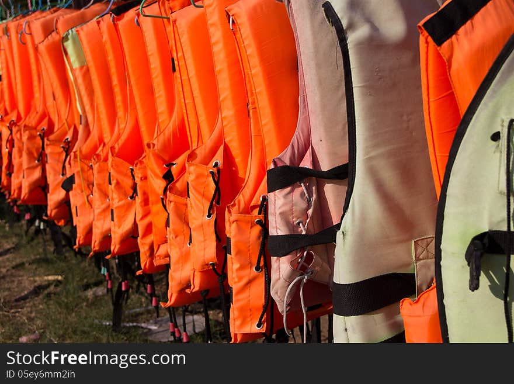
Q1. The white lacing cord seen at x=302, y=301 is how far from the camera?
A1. 1.80 meters.

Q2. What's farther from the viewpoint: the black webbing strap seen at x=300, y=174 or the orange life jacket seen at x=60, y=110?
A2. The orange life jacket.

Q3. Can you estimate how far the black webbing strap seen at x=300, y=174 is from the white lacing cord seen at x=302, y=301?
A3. 0.23 meters.

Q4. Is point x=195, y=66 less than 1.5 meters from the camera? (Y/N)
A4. N.

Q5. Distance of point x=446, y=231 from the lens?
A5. 1.52 meters.

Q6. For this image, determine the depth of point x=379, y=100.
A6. 1.64 meters.

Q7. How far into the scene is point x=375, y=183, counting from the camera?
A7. 1.65 meters.

